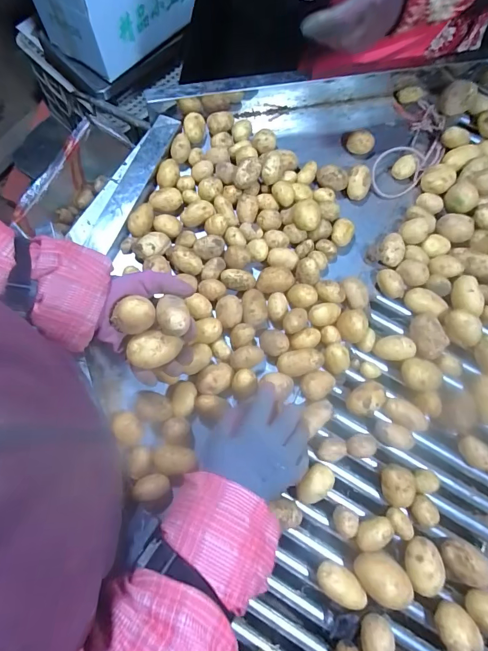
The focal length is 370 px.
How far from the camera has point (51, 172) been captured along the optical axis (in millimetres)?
610

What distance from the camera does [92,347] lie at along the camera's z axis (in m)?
0.481

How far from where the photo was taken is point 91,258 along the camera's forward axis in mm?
396

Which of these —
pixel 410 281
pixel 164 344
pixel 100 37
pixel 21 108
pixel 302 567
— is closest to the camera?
pixel 164 344

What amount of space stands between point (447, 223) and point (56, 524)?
1.949 ft

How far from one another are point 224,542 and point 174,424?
16.5 centimetres

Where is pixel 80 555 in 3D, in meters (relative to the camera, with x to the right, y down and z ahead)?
(-0.104, 0.147, 0.229)

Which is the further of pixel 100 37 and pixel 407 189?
pixel 100 37

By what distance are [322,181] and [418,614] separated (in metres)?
0.579

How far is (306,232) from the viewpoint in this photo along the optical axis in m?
0.540

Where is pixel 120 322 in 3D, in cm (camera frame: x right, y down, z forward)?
(-13.8, -0.3, 39.8)

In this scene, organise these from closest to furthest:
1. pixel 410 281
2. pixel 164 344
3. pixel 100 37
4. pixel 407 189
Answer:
pixel 164 344 → pixel 410 281 → pixel 407 189 → pixel 100 37

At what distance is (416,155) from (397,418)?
0.398m

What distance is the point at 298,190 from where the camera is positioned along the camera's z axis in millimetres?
557

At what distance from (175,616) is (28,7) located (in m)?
1.861

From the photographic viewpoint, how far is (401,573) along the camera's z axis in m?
0.436

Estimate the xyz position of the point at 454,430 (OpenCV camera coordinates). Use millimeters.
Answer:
(277, 139, 514)

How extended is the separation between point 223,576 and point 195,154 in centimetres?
53.7

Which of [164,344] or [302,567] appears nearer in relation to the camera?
[164,344]

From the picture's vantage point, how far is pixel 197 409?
46.7 centimetres

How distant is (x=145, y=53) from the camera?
94.4cm

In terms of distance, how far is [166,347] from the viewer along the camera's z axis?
16.32 inches

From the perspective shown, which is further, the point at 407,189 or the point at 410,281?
the point at 407,189
